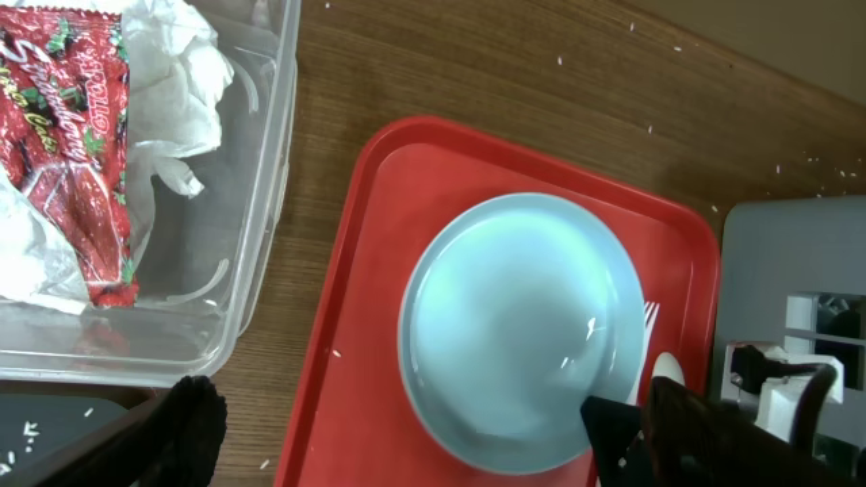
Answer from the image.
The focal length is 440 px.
The white plastic fork on the left side of the tool?
=> no
Tell me the sideways distance I'd have to cover to line up with the textured red tray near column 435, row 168. I need it in meters.
=> right by 0.001 meters
Euclidean distance, fingertips → the pale blue plate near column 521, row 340? I need it in meters.
=> 0.224 meters
If the hand keeps moving straight where it points, how far until the fingertips are level with the white plastic fork? I need it in meters.
=> 0.218 meters
